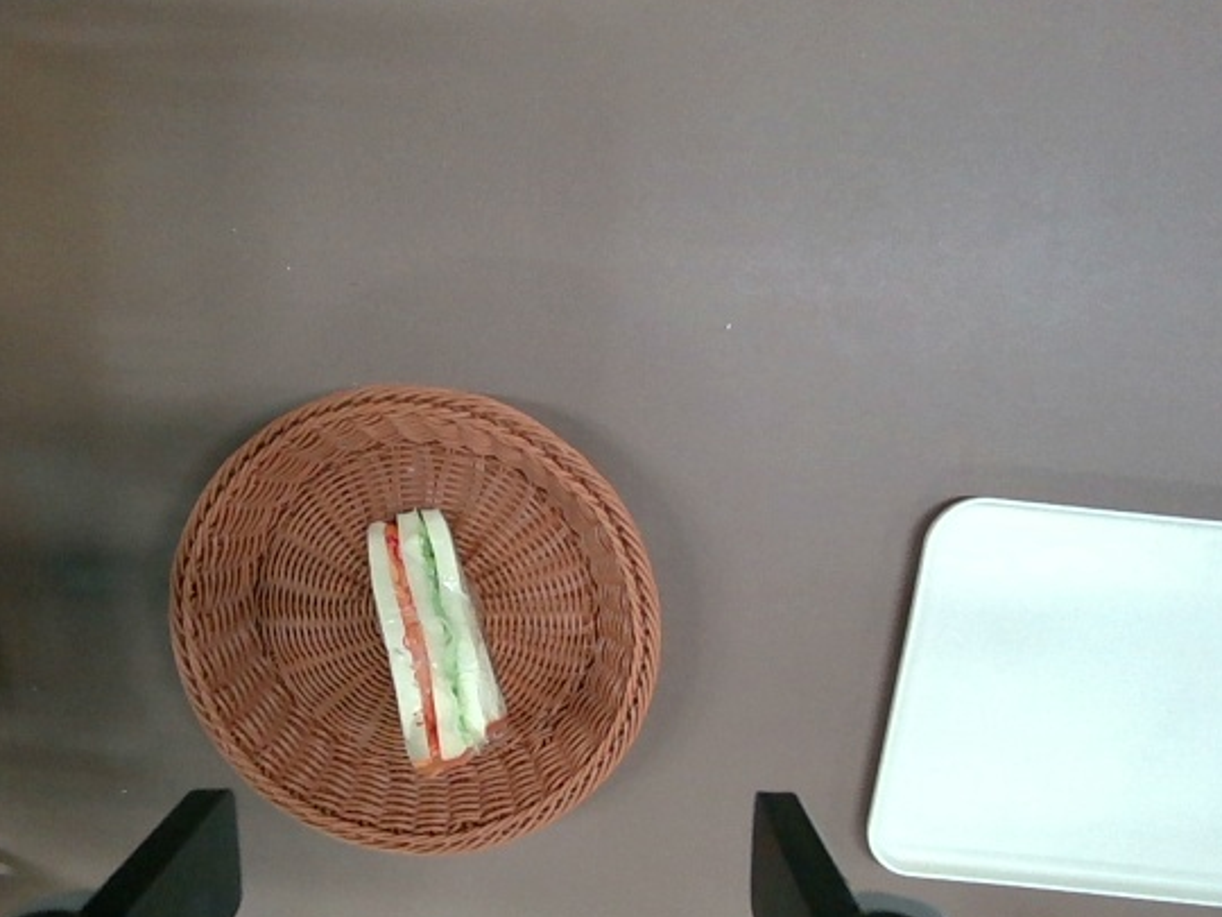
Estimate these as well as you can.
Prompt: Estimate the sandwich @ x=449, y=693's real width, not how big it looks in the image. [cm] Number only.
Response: 5.2

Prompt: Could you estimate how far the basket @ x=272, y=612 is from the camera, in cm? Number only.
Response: 56.9

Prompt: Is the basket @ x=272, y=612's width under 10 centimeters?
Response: nope

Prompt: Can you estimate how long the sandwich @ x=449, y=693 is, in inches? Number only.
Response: 5.8

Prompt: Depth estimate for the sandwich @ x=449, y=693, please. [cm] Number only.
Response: 47.1

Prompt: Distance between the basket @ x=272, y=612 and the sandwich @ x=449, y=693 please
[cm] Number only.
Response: 16.5

